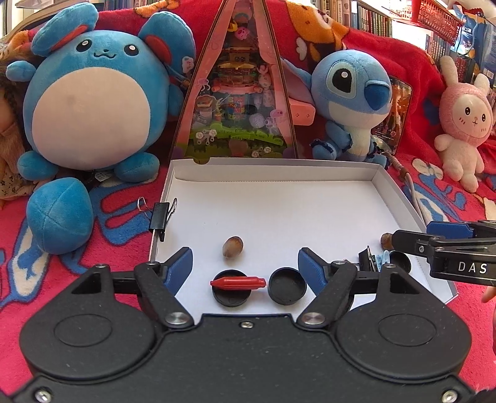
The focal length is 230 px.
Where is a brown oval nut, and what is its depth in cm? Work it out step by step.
Location: (233, 246)
Edge pixels: (224, 256), (241, 239)
Apparent span = √((241 − 224)² + (256 − 239)²) = 24 px
Physical span ≈ 2.3 cm
Distance = focal length × physical span / apparent span = 230 × 2.3 / 24 = 22.0 cm
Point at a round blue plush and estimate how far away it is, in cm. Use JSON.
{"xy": [59, 210], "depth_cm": 16.5}
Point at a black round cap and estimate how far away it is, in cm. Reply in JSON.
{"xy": [286, 283], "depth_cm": 19.4}
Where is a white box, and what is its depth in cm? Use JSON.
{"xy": [334, 209], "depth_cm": 28.0}
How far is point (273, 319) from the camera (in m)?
0.06
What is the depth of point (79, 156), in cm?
21.1
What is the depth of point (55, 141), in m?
0.18
